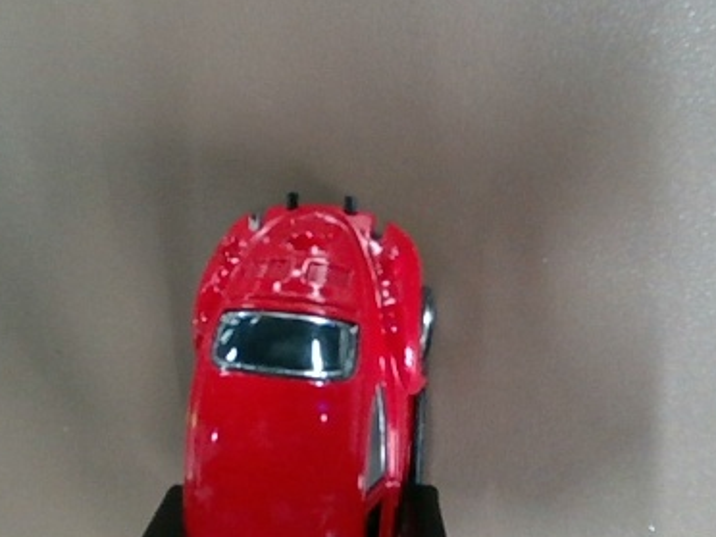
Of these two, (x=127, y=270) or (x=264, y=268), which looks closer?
(x=264, y=268)

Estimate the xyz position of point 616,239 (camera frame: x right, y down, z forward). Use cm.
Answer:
(4.8, -0.5, 14.0)

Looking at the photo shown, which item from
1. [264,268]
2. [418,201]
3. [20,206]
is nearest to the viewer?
[264,268]

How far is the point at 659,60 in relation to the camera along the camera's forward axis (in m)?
0.130

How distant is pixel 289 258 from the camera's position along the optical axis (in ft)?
0.414

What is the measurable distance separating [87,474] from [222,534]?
7.0 cm

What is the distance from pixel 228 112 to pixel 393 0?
4.0cm

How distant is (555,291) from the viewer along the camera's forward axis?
0.145 m

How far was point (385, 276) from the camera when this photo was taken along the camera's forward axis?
0.428 feet

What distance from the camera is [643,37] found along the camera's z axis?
0.130 metres

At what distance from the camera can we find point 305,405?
12.2cm

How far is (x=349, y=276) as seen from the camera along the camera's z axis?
12.5 centimetres

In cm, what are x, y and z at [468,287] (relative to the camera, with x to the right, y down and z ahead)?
(2.2, 0.4, 14.8)

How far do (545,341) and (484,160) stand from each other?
0.038m

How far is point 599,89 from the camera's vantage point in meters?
0.134

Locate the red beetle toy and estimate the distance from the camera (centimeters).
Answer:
(295, 447), 12.3 centimeters

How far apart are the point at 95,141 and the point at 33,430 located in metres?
0.074

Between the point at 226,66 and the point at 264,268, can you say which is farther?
the point at 226,66
